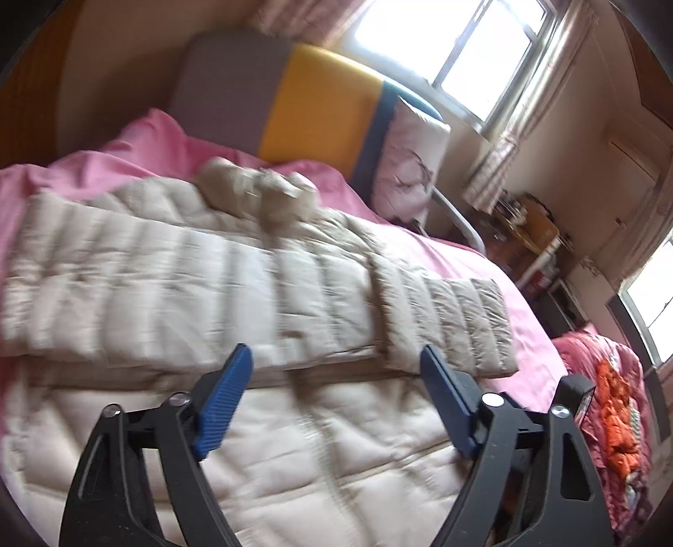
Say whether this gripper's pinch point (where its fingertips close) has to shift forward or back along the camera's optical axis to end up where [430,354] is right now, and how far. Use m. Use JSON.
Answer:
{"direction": "back", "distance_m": 0.028}

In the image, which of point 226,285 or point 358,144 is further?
point 358,144

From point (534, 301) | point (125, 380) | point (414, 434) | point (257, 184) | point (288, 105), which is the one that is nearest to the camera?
point (125, 380)

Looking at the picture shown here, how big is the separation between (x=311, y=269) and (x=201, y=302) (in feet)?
0.352

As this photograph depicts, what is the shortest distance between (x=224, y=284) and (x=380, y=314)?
0.131 meters

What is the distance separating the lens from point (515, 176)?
1.573m

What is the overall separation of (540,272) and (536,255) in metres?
0.280

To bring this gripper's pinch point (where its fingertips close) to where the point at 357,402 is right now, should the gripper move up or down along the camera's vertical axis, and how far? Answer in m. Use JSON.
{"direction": "down", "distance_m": 0.055}

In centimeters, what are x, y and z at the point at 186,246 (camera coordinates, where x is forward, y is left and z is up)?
(19.5, 12.8, 3.1)

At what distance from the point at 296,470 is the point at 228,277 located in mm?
151

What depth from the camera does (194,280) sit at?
0.569 ft

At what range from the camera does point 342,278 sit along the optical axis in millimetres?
242

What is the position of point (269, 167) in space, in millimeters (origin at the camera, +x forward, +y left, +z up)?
(795, 225, 385)

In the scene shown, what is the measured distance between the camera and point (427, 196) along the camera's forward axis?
3.280 ft

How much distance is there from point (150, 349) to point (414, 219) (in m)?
1.050

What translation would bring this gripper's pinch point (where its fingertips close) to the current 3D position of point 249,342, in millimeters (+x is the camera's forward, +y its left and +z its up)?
(34, 58, -5)

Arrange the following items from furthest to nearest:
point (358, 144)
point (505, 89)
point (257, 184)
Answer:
1. point (505, 89)
2. point (358, 144)
3. point (257, 184)

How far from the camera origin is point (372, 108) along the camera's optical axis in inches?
32.81

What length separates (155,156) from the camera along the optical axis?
0.556 metres

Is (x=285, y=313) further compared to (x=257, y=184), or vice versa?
(x=257, y=184)

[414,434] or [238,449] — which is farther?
[414,434]

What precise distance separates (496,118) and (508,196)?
2.210 ft

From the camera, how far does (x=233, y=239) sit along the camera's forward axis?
0.250m

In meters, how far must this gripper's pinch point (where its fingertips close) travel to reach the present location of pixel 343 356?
0.066

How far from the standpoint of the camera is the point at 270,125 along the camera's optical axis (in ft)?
2.534

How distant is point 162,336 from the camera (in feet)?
0.441

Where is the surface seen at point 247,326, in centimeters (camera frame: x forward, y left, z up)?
(17.2, 6.1, -3.0)
